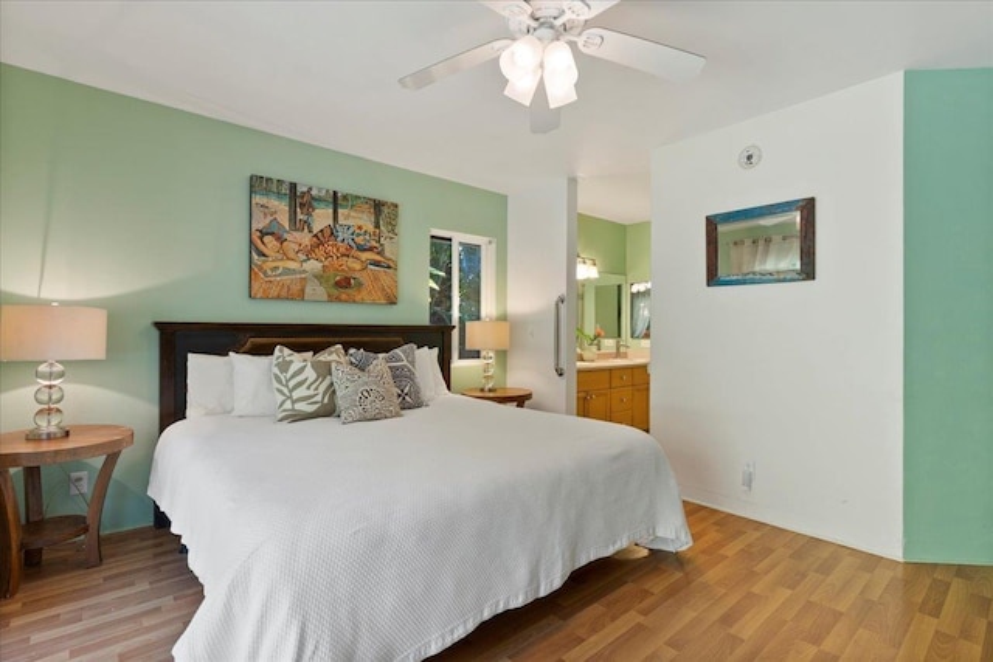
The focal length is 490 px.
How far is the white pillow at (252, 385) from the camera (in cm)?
277.1
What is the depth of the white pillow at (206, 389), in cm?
276.6
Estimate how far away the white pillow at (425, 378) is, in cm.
344.9
